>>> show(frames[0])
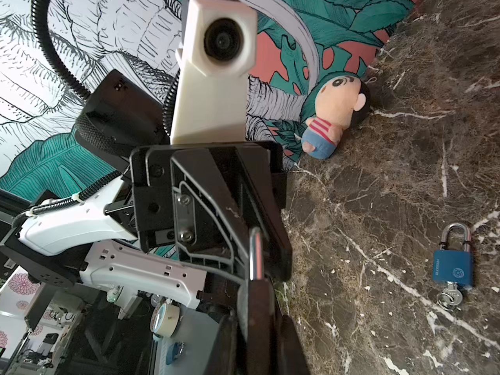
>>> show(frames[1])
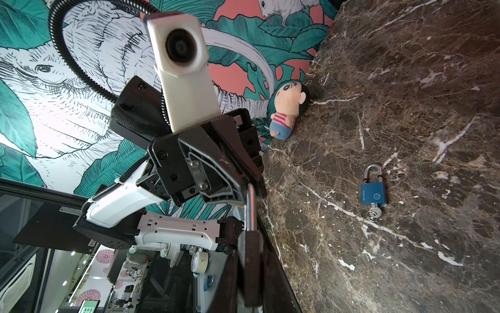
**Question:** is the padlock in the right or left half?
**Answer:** right

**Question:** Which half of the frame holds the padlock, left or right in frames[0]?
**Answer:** right

